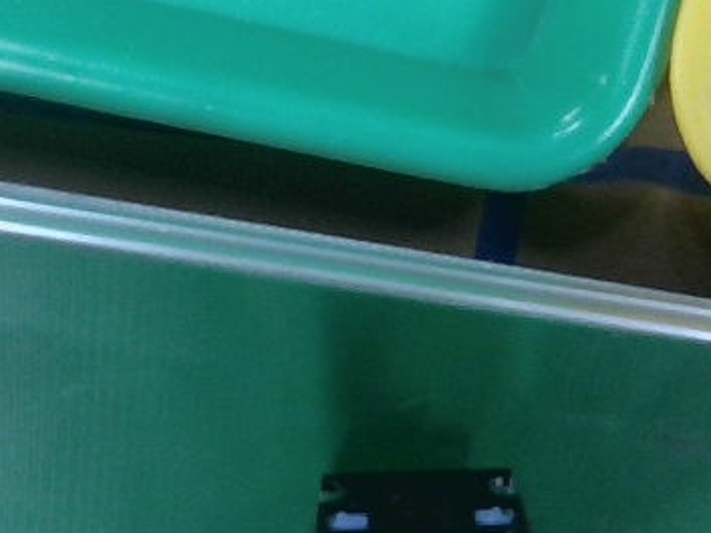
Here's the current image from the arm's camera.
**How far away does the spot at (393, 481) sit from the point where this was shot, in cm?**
15.4 centimeters from the camera.

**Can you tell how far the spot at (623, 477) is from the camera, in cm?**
I'd say 16.4 centimeters.

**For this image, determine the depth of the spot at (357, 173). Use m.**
It's roughly 0.215 meters from the lens.

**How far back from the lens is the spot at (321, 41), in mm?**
The depth is 204 millimeters.

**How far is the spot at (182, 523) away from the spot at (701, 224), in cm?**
Just about 13.7 centimeters.

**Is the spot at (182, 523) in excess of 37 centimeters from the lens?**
No

